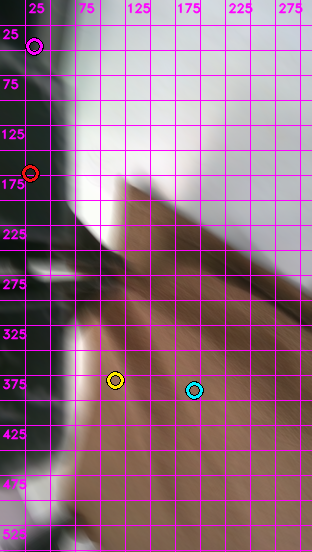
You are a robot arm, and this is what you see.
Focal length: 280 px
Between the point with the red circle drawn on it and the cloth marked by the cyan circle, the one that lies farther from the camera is the cloth marked by the cyan circle.
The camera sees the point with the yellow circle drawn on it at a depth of 21.4 centimetres.
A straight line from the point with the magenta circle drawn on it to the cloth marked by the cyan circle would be 23.9 centimetres long.
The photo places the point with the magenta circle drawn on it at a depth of 18.0 centimetres.
